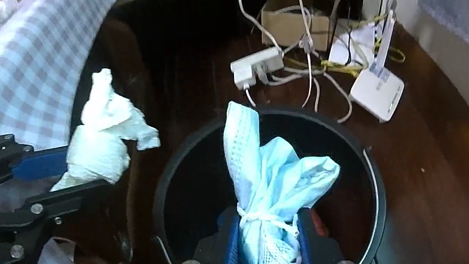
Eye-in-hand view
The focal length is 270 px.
Reading across the image the way English is read, which one comes later, the bunched blue face mask or the white router? the white router
If the screen darkens row by row starting at the bottom, which of the bunched blue face mask or the power strip goes dark first? the bunched blue face mask
If I put my fingers on the right side of the white router, from the camera's view, are they between the white router and the power strip? no
If you spun the picture half a turn, which of the power strip or the bunched blue face mask would sit higher in the frame? the bunched blue face mask
